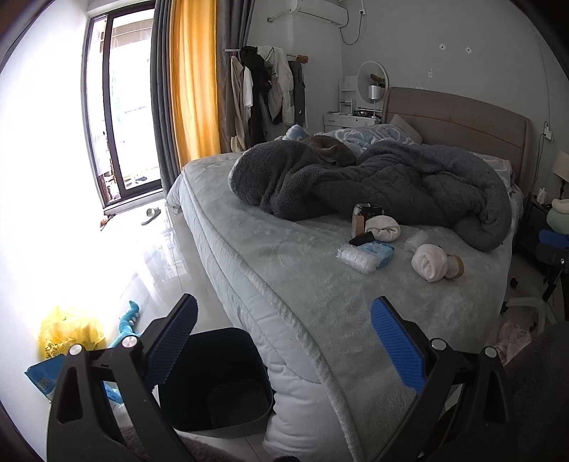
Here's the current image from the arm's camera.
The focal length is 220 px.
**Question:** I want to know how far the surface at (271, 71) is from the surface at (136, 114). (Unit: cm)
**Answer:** 140.1

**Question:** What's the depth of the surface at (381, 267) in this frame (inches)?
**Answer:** 13.5

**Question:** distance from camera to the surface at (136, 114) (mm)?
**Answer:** 1555

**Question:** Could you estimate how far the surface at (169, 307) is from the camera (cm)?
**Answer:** 81.7

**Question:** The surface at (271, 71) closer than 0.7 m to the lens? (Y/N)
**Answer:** N.

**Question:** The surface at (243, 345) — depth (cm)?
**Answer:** 44.8

